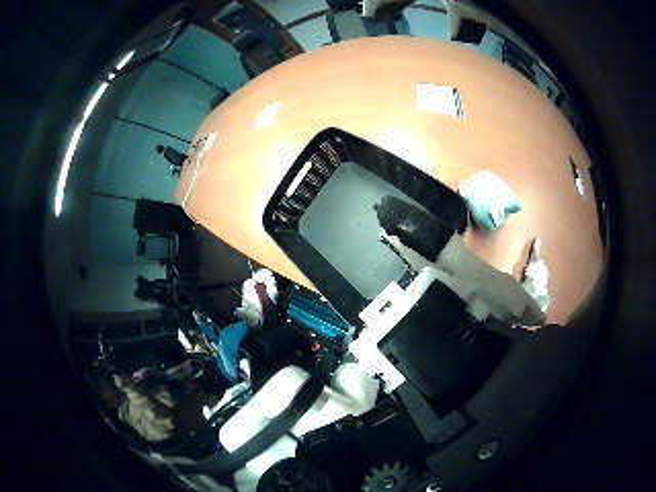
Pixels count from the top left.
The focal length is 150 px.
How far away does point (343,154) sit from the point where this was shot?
400mm

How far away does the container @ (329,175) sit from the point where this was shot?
437mm

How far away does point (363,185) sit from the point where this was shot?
399mm

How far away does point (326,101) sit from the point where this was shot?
476mm

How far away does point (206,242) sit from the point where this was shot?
2659mm

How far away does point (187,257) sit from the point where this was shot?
2993mm

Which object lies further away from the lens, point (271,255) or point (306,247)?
point (271,255)

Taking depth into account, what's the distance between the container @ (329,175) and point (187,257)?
4270mm

